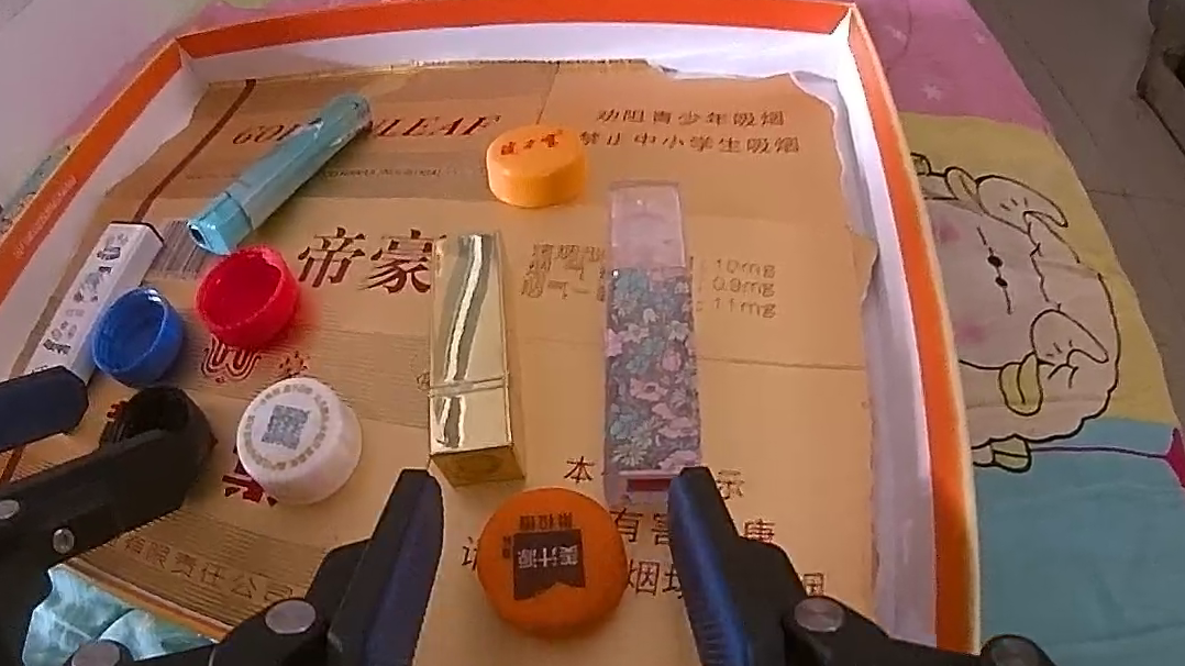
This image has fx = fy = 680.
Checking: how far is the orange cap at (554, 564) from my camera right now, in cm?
12.2 cm.
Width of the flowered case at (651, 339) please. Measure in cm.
1.9 cm.
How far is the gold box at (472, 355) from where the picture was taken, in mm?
147 mm.
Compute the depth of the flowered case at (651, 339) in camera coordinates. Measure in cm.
14.2 cm.
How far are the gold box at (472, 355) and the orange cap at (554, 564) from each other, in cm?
4.9 cm.
